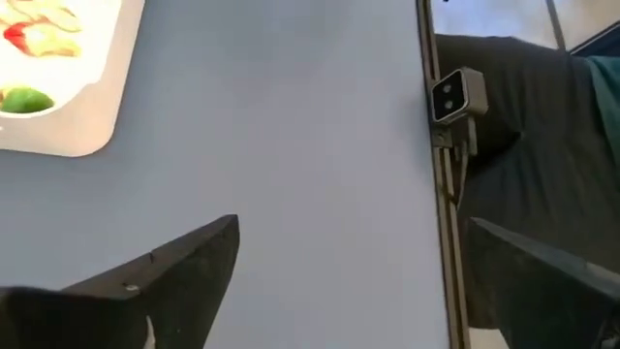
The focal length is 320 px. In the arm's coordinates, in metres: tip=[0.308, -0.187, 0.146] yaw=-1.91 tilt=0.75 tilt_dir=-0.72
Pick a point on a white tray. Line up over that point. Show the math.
White tray: pixel (68, 130)
Going straight down, the gripper lands at: (262, 262)
Gap right in the picture ≈ -0.131 m
Gap up in the picture ≈ 0.070 m
Picture right, in the arm's axes = (cos(yaw), sin(yaw)) = (cos(-1.91), sin(-1.91)) = (-0.333, -0.943)
Picture up, in the arm's axes = (-sin(yaw), cos(yaw)) = (0.943, -0.333)
Move = gap right * picture right + gap up * picture up = -0.131 * (-0.333, -0.943) + 0.070 * (0.943, -0.333) = (0.110, 0.100) m
Goal = tip + move = (0.308, -0.187) + (0.110, 0.100) = (0.418, -0.087) m
Distance to move = sqrt(0.110^2 + 0.100^2) = 0.149 m
Already lined up (within 0.02 m)? 0.149 >= 0.02, so no
